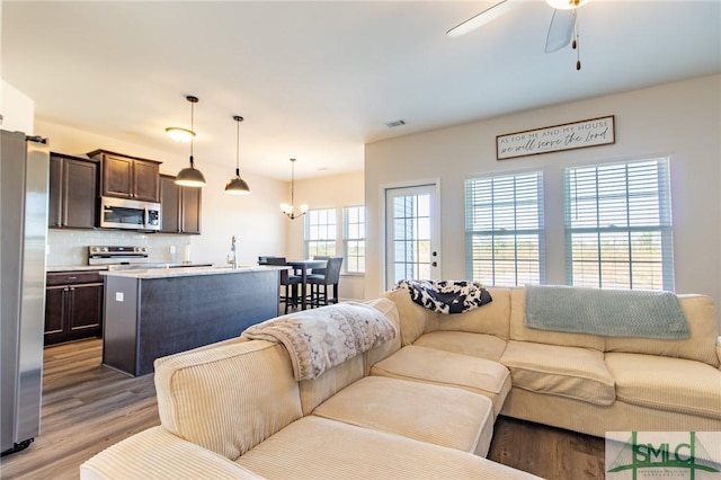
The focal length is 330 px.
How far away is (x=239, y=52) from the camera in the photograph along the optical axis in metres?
2.72

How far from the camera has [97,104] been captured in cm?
367

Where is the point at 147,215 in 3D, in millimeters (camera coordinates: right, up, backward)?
(-3121, 354, -4820)

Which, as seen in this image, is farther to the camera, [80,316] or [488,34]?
[80,316]

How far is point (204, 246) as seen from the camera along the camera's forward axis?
6035 mm

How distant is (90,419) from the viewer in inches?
86.7

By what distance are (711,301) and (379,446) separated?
102 inches

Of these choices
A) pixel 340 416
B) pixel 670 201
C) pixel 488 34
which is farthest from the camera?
pixel 670 201

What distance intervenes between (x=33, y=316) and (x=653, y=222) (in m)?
5.04

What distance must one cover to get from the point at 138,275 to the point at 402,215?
326 centimetres

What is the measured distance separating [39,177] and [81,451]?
1582 mm

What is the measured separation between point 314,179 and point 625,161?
557 cm

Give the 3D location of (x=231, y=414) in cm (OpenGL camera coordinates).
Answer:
(-44, -59, -112)

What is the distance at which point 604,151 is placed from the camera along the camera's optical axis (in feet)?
11.5

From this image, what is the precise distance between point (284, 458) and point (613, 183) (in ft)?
13.2

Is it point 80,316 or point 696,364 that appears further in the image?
point 80,316

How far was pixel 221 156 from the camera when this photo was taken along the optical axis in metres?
5.71

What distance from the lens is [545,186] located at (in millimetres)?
3805

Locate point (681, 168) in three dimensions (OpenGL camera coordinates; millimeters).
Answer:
(3113, 695, -3203)

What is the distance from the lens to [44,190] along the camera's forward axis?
1.94 meters

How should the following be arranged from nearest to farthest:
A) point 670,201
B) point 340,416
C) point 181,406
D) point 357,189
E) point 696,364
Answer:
point 181,406 < point 340,416 < point 696,364 < point 670,201 < point 357,189

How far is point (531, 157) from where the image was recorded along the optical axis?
3.90 meters

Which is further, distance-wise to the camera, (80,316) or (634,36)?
(80,316)
